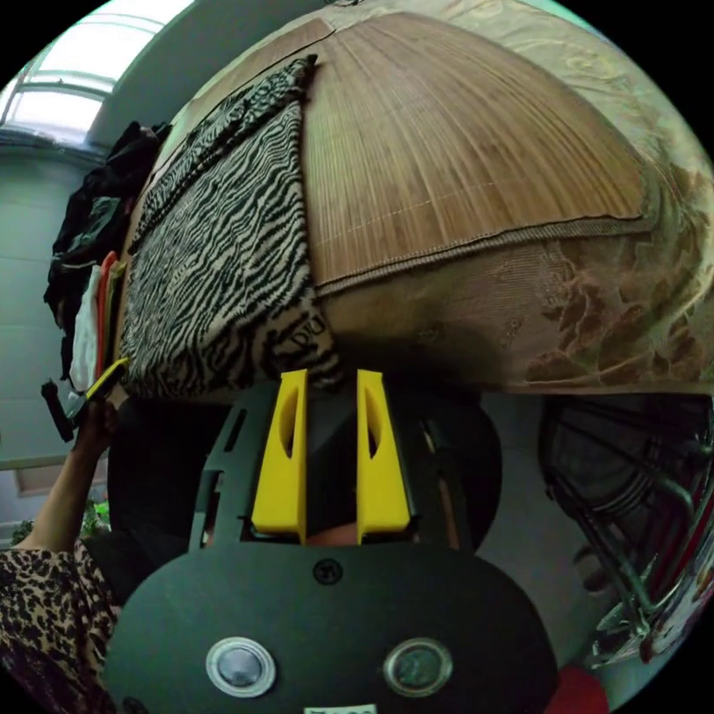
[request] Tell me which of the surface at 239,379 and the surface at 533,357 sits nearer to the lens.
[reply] That's the surface at 533,357.
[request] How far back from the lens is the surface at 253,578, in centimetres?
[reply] It's about 3.5 centimeters away.
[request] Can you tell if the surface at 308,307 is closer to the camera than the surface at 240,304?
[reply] Yes
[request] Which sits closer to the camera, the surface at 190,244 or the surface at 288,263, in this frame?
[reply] The surface at 288,263, it seems.
